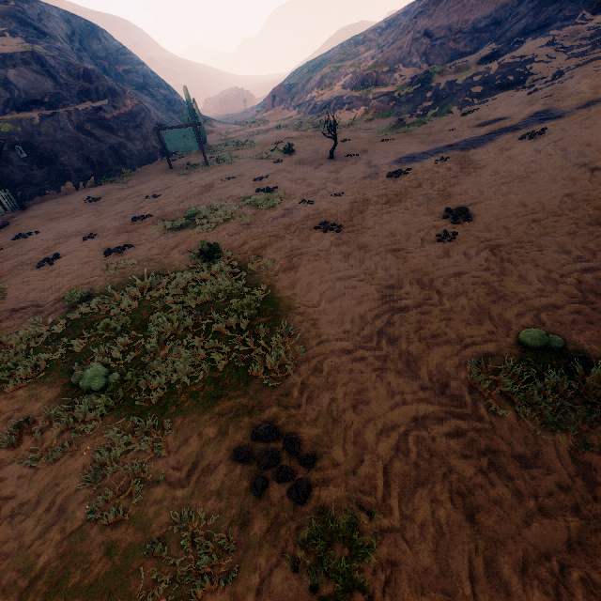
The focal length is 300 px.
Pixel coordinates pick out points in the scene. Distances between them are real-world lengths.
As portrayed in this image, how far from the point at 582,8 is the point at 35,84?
30.6 metres

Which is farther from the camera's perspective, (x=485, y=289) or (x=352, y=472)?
(x=485, y=289)

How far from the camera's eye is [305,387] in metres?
3.85

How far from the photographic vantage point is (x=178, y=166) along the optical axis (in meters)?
18.4

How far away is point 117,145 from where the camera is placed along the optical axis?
18844 mm

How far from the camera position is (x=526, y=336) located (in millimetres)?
3766

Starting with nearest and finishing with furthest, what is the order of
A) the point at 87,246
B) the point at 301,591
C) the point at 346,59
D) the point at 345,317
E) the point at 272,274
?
the point at 301,591
the point at 345,317
the point at 272,274
the point at 87,246
the point at 346,59

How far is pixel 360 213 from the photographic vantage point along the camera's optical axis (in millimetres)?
8133

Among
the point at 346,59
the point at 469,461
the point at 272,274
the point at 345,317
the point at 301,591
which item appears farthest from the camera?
the point at 346,59

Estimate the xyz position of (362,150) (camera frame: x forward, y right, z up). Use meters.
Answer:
(14.60, 2.99, 7.28)

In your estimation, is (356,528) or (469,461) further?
(469,461)

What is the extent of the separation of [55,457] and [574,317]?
22.4 feet

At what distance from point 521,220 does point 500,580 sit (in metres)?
6.67

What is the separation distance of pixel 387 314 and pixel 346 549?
310cm

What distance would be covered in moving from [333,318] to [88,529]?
3.76m

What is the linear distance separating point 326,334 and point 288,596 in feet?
9.51

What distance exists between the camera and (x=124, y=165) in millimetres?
18344

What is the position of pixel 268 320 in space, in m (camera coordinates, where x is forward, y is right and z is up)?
(5.05, -0.54, -0.34)

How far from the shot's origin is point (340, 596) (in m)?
2.16

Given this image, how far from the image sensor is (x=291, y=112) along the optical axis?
3662 cm

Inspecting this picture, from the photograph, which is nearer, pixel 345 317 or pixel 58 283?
pixel 345 317

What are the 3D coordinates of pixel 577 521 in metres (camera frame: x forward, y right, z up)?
(2.38, 2.19, -1.75)

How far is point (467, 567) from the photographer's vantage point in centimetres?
227
